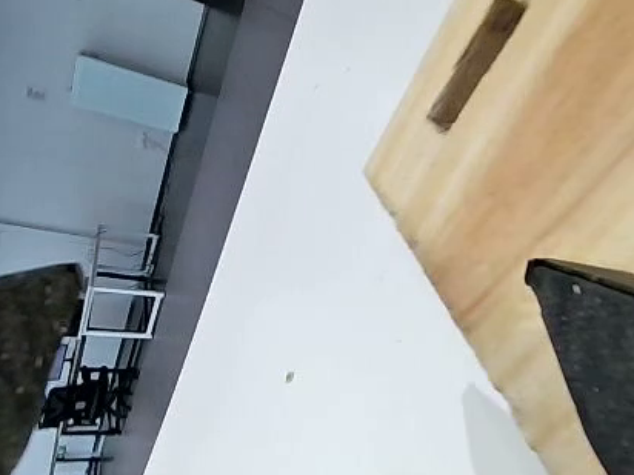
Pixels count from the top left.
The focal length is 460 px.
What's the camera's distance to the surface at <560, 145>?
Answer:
Maybe 10.6 centimeters.
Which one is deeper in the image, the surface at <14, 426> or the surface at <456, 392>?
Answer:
The surface at <456, 392>, I'd say.
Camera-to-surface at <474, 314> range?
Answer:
I'd estimate 12.1 centimeters.
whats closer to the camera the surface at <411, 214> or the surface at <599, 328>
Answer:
Closer: the surface at <599, 328>
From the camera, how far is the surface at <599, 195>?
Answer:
Roughly 9.5 centimeters from the viewpoint.
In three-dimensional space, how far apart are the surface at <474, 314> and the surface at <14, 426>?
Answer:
roughly 10.2 centimeters
